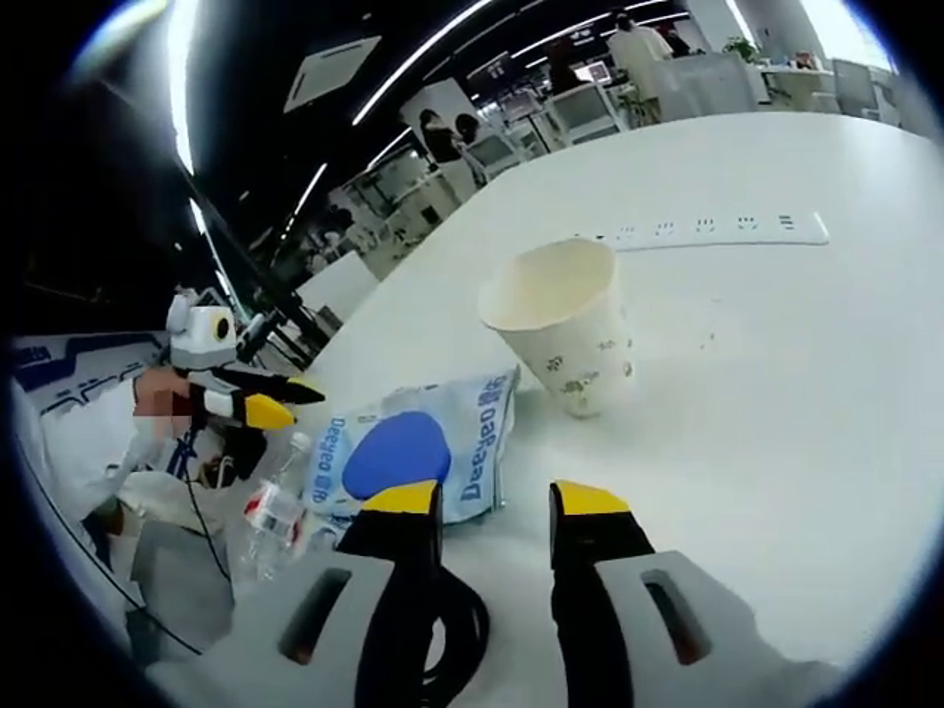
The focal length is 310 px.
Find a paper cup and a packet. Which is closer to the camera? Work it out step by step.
Paper cup: at (568, 325), depth ≈ 11.5 cm
Packet: at (407, 450), depth ≈ 20.7 cm
Depths: 11.5 < 20.7
Closer to the camera: paper cup
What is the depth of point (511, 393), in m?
0.186
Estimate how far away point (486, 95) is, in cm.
266.5
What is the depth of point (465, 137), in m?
2.364
